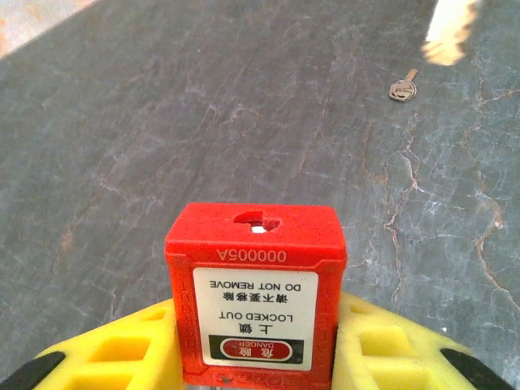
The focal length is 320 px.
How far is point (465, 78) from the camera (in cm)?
33.0
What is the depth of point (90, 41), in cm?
45.5
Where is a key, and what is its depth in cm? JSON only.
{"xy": [403, 91], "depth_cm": 32.9}
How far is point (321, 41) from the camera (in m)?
0.391
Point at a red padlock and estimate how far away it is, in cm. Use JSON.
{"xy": [257, 270], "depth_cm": 6.9}
